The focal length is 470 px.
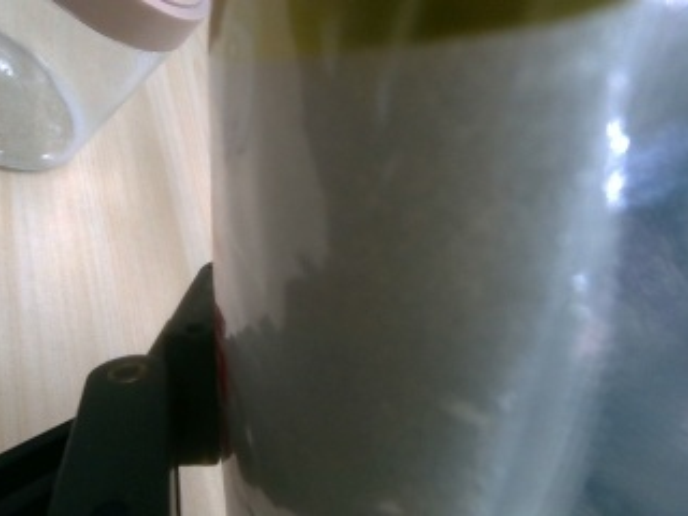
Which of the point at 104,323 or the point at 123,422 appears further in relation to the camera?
the point at 104,323

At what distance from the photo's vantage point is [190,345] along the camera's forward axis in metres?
0.074

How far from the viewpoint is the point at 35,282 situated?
0.155 m

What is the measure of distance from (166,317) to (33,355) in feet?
0.186

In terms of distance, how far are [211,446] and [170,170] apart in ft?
0.651

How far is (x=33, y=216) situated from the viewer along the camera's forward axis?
166 mm

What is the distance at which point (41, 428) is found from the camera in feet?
0.446

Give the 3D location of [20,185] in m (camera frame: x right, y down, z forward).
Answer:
(-0.124, -0.028, 0.168)

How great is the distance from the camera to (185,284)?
211 mm

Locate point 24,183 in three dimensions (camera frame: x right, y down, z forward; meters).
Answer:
(-0.123, -0.029, 0.170)

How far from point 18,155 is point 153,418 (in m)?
0.154

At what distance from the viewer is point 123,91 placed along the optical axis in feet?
0.536

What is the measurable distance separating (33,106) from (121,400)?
0.137 metres

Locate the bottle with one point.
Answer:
(495,267)

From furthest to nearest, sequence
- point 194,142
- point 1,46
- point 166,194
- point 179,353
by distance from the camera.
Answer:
1. point 194,142
2. point 166,194
3. point 1,46
4. point 179,353

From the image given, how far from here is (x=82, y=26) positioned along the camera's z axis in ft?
0.428

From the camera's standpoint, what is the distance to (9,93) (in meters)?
0.145

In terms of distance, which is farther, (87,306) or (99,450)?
(87,306)
